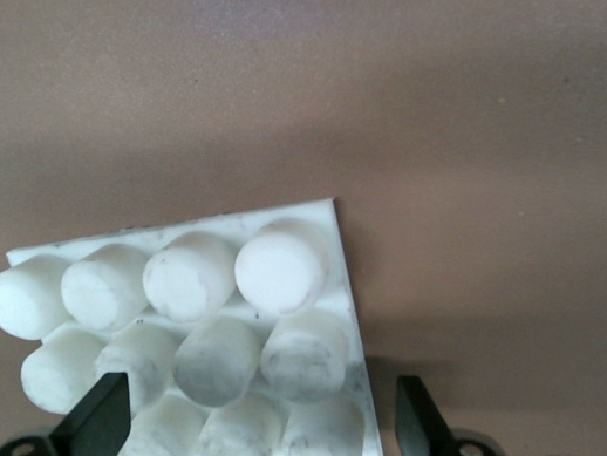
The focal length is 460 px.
Prompt: What's the range from the camera to the surface at <285, 67>?
Response: 5.3 inches

Prompt: How far apart, point to point, are the surface at <61, 109> and the studded plate at <211, 347>?
Response: 3.8 inches

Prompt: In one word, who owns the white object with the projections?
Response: Unknown

Prompt: So how far away from us is the surface at <504, 242> in this picture?
Response: 5.5 inches

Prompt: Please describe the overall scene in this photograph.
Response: A white object with rows of rounded, peg-like projections rests on a plain brown surface, and it extends beyond the lower edge of the frame. Some of the projections bear greyish marks. Two black gripper fingers are visible at the bottom of the image.

Prompt: Does the surface at <551, 145> or the studded plate at <211, 347> sit farther from the camera?
Response: The studded plate at <211, 347>

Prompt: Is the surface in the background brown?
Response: Yes, it is brown.

